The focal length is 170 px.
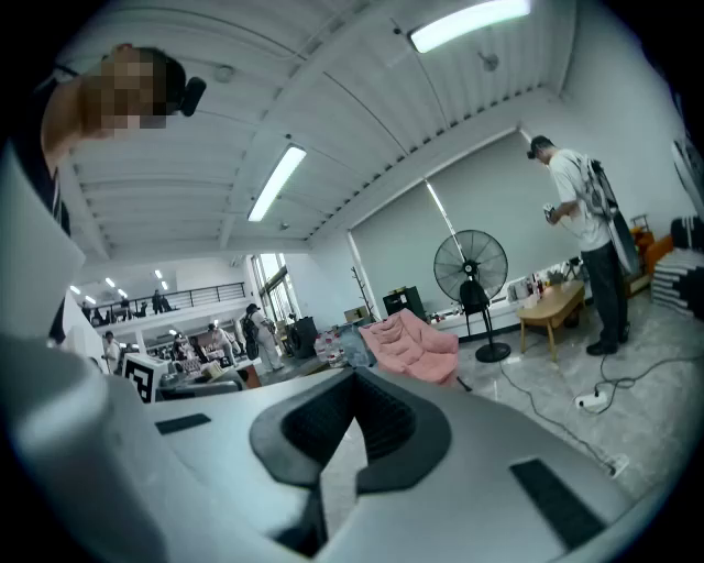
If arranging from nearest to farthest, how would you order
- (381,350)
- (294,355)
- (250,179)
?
(381,350)
(250,179)
(294,355)

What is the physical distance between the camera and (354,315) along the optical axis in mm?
3304

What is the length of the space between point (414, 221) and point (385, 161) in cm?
109.1

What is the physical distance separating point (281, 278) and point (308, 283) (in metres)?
1.983

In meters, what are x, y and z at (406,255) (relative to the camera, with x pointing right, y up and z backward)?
(0.902, 0.521, -2.825)

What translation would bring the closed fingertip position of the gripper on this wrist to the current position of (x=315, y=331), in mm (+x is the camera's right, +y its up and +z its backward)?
(-945, -1051, -3712)

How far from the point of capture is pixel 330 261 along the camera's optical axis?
145.37 inches

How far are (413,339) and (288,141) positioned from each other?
99.61 inches

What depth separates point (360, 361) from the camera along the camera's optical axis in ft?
9.223

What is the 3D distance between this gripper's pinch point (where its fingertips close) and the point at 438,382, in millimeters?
1313

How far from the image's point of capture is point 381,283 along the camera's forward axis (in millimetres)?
3199

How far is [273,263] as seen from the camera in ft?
19.312

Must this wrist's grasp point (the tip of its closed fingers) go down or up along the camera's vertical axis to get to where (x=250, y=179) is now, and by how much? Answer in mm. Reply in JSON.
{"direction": "up", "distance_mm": 1384}

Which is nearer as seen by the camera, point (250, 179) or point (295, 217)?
point (250, 179)

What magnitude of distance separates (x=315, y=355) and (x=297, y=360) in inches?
18.23

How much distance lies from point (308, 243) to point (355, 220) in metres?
1.467

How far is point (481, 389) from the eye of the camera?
3.731 ft

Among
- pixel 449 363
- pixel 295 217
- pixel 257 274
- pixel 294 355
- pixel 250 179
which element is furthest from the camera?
pixel 257 274

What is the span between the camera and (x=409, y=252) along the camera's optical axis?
277.4cm

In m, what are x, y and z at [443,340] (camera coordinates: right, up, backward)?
(0.776, -0.483, -1.317)

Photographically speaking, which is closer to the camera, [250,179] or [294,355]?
[250,179]

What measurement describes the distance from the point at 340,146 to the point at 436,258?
1830 millimetres

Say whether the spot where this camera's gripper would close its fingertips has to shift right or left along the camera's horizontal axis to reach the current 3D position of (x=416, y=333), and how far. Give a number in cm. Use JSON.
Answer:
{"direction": "right", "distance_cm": 64.3}

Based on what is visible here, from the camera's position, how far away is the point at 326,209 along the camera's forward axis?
3.040 metres

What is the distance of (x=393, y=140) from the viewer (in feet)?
6.005

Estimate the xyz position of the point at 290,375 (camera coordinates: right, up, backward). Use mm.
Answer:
(-1174, -1653, -2714)

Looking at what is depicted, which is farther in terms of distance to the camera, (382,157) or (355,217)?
(355,217)
